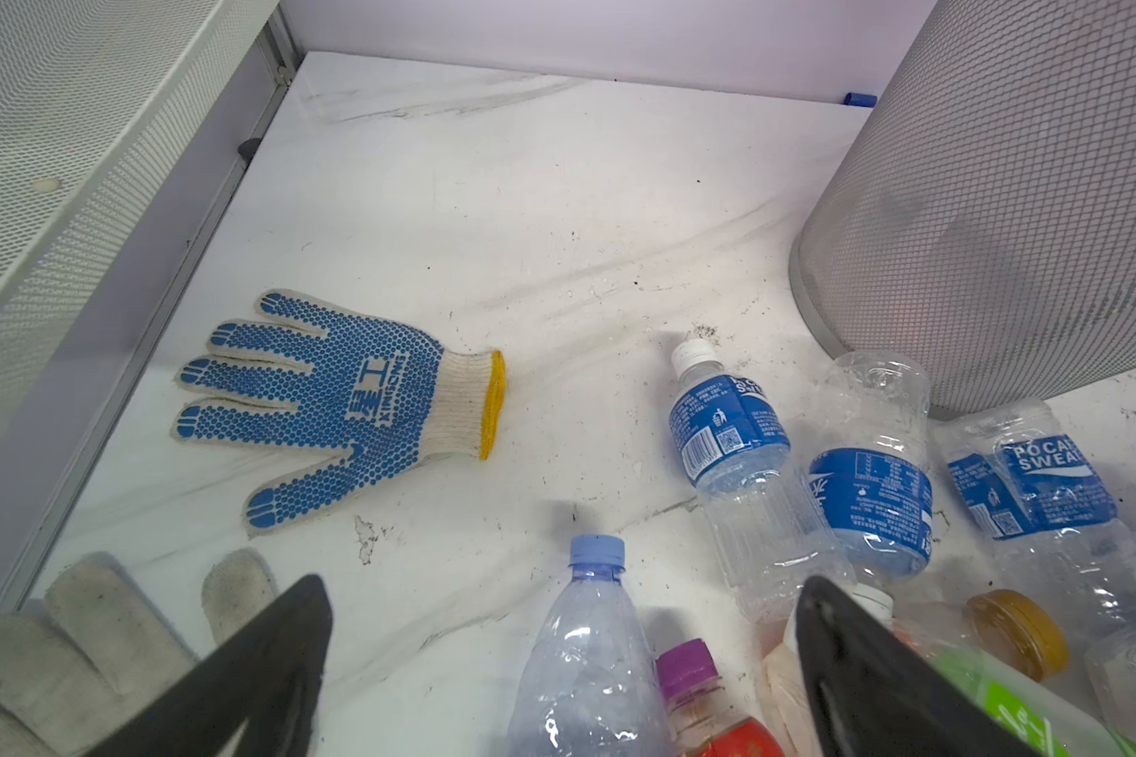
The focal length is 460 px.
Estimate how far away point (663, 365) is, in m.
0.35
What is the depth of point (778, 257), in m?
0.42
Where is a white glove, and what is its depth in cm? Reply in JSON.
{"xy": [75, 685], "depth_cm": 23.6}
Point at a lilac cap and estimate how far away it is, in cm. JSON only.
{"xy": [686, 668], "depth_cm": 24.0}
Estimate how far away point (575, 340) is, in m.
0.36
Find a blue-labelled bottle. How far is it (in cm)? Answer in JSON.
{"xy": [773, 540], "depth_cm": 23.8}
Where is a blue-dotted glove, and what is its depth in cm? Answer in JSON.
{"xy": [349, 383], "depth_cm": 32.7}
